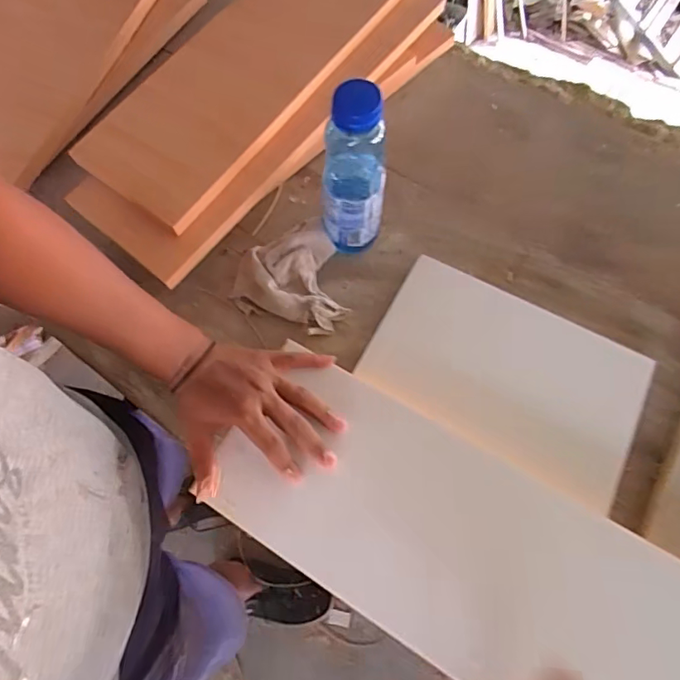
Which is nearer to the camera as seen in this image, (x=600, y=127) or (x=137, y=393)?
(x=137, y=393)

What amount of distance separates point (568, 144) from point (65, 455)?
0.62m

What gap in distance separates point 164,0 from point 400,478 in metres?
0.74

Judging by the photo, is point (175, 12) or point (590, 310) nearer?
point (590, 310)

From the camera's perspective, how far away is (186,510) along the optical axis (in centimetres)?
114.2

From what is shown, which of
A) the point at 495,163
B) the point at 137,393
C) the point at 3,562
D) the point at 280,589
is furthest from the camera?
the point at 280,589

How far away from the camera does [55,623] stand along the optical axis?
0.944 feet

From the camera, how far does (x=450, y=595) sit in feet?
1.44

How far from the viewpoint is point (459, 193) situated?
600 mm

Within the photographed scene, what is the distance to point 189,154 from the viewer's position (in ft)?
1.64

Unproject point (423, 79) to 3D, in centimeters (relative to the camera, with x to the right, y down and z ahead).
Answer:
(11.0, -35.3, 64.5)

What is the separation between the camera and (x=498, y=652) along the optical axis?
0.41 m

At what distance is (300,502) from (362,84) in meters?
0.35

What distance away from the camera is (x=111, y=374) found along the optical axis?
20.01 inches

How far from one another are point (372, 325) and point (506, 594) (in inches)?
10.11

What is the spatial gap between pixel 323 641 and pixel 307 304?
92.1 centimetres

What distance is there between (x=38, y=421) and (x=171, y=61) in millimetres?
474

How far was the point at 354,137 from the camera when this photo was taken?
15.27 inches

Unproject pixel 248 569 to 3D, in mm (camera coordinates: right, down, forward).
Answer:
(-206, 484, 1124)

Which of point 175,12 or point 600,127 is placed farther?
point 175,12

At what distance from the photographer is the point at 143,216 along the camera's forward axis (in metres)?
0.49

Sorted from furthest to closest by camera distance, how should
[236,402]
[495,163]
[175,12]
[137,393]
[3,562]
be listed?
1. [175,12]
2. [495,163]
3. [137,393]
4. [236,402]
5. [3,562]

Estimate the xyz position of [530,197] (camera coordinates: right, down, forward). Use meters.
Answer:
(0.223, -0.173, 0.599)
